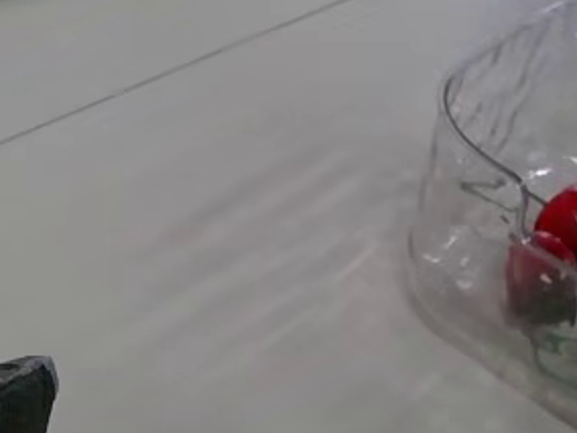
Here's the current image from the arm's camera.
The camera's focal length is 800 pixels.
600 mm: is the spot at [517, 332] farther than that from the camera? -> No.
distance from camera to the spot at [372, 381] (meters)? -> 0.255 m, roughly.
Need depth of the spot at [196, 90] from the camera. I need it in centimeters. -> The depth is 37.5 cm.
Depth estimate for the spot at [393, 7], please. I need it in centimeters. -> I'd estimate 46.6 cm.
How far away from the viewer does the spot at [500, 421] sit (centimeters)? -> Depth: 25.0 cm.
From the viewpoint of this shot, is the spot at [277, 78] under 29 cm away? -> No.
